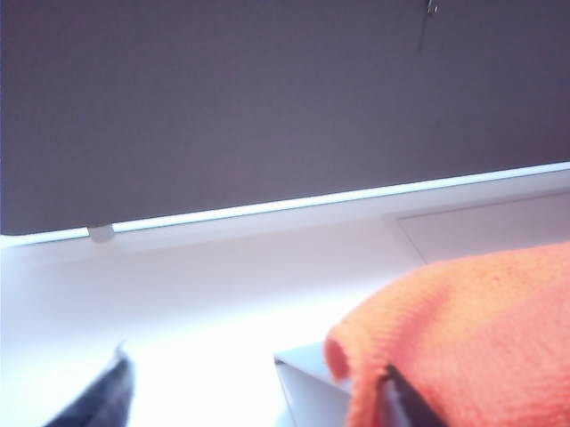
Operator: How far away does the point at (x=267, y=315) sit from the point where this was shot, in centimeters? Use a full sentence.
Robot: Measured from the camera, the point at (x=267, y=315) is 36.1 cm away.
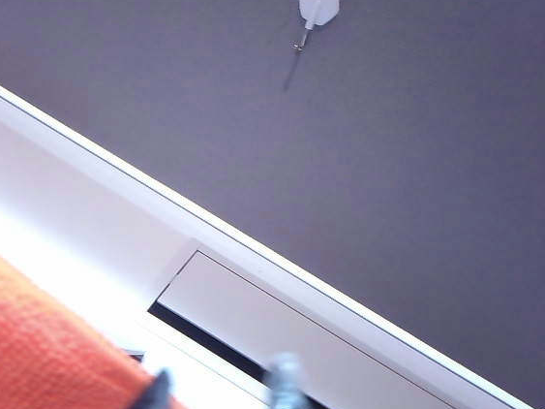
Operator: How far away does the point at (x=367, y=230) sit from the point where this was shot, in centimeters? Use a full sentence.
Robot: Measured from the camera, the point at (x=367, y=230) is 41.1 cm away.
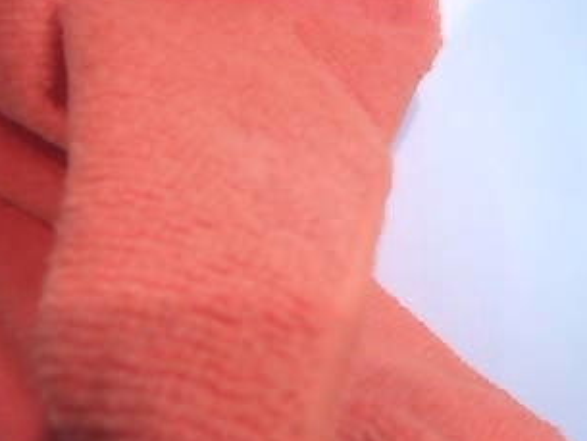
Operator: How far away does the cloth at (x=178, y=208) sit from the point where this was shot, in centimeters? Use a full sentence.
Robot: Measured from the camera, the cloth at (x=178, y=208) is 11.7 cm away.
